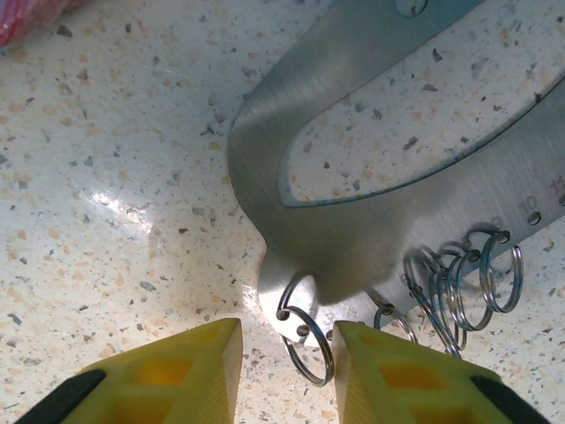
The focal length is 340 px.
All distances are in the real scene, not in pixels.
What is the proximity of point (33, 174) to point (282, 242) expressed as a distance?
6.5cm

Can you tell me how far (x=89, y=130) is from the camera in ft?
0.27

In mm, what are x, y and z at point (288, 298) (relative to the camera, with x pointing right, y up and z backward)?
(2, -26, -102)

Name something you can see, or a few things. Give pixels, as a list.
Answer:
- keyring (328, 354)

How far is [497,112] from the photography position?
0.09m

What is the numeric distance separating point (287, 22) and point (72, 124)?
0.06 meters

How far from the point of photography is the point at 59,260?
92 mm

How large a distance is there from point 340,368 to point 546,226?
0.08m

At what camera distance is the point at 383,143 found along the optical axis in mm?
90

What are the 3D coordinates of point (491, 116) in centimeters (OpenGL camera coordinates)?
(5.6, 2.5, -9.1)

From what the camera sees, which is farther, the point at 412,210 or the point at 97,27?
the point at 412,210

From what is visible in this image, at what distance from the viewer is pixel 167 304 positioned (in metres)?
0.10

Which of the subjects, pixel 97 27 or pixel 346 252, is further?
pixel 346 252

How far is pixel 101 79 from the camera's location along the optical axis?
0.08 meters

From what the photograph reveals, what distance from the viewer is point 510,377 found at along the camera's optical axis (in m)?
0.12

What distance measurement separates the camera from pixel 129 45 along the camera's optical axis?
0.253 ft
